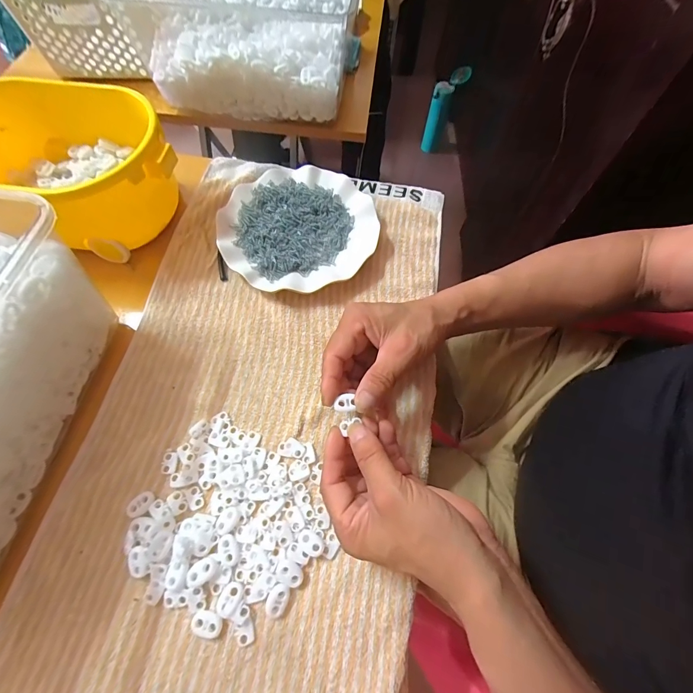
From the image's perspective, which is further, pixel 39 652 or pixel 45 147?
pixel 45 147

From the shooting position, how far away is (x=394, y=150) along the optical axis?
1.246 meters

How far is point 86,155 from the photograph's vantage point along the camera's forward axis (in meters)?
0.410

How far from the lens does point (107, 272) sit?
43.7 centimetres

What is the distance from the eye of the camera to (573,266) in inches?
12.89

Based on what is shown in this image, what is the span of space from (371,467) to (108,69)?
716 millimetres

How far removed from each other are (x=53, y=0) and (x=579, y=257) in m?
0.725

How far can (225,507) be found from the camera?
0.933 feet

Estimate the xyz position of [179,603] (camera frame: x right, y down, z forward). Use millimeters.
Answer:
(-126, 194, 258)

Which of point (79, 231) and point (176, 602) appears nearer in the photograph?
point (176, 602)

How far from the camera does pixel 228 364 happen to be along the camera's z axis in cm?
34.6

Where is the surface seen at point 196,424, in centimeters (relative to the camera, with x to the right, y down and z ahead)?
(-13.9, 7.3, 31.7)

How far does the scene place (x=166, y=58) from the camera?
1.525 feet

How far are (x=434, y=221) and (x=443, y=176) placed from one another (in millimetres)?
1100

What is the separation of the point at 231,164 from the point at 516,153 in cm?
118.3

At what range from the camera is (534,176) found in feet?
4.213

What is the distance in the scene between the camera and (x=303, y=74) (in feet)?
1.483

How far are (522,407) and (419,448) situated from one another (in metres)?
0.161

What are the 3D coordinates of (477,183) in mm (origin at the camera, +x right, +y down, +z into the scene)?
(528, -660, 1383)

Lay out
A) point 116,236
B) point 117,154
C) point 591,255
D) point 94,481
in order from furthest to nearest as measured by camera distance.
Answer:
point 117,154, point 116,236, point 591,255, point 94,481

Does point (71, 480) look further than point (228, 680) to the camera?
Yes

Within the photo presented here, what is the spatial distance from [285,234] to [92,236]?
7.96 inches

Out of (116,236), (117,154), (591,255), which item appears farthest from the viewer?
(117,154)
